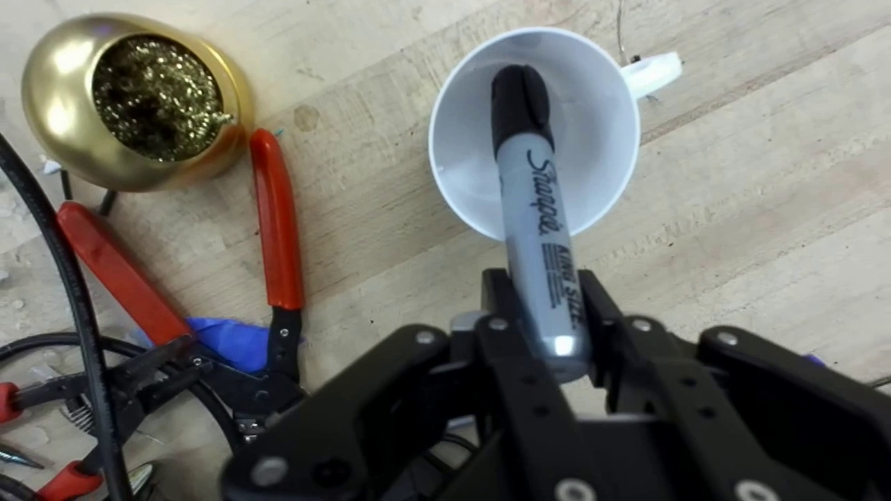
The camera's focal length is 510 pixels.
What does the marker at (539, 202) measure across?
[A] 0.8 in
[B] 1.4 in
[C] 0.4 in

A

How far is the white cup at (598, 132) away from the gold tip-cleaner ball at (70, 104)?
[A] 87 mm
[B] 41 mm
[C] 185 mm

C

